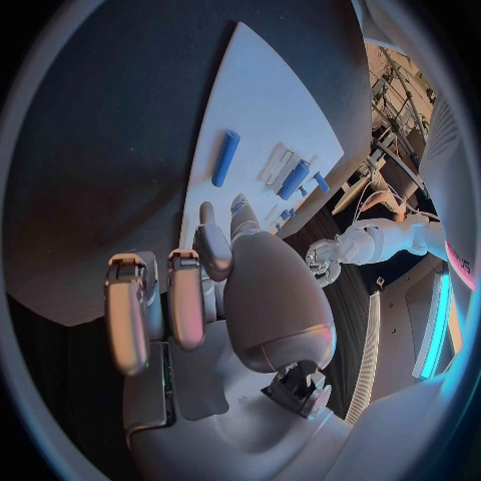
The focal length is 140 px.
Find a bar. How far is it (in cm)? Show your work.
Location: (225, 156)
Endpoints: (216, 185), (233, 132)
Size in the image = sqrt((233 - 216)^2 + (185 - 132)^2) = 56 px
True size: about 4.8 cm
Depth = focal length * true size / size in the image = 140 * 4.8 / 56 = 12.0 cm
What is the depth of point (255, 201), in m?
0.246
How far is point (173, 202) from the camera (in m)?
0.149
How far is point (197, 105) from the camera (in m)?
0.085
